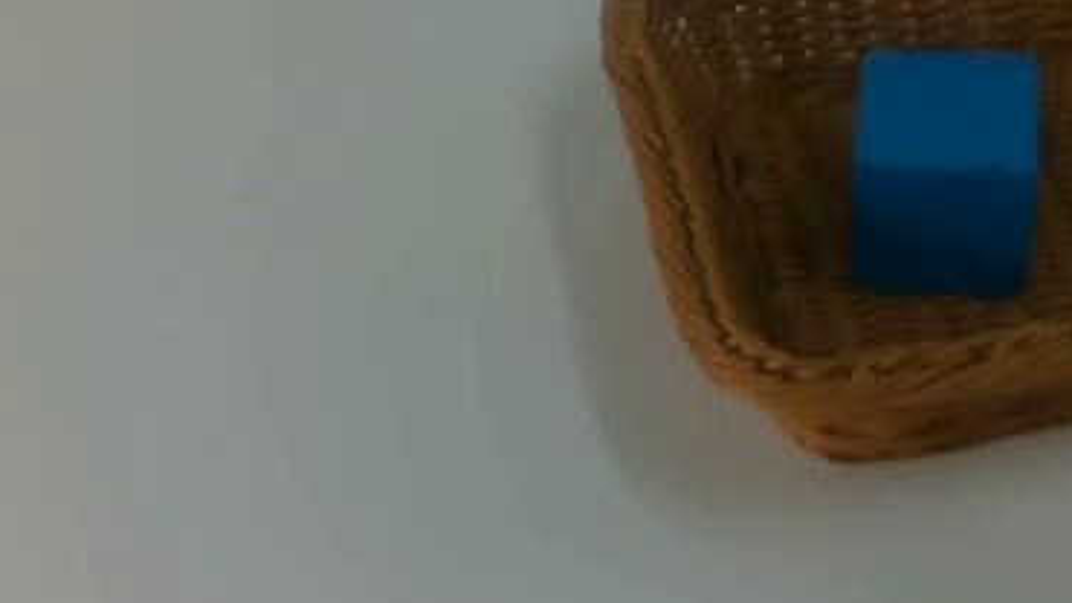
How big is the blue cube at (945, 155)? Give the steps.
Real size ≈ 6.8 cm
Edge pixels: (945, 53), (945, 294)
Size in the image = 294 - 53 = 241 px
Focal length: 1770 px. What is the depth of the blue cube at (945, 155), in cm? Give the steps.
Distance = focal length · real size / size in the image = 1770 · 6.8 / 241 = 49.9 cm
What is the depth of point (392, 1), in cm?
64.2
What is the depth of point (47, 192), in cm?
58.8
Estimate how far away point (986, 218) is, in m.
0.493
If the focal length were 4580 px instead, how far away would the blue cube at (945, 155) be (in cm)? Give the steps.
Distance = focal length · real size / size in the image = 4580 · 6.8 / 241 = 129.2 cm
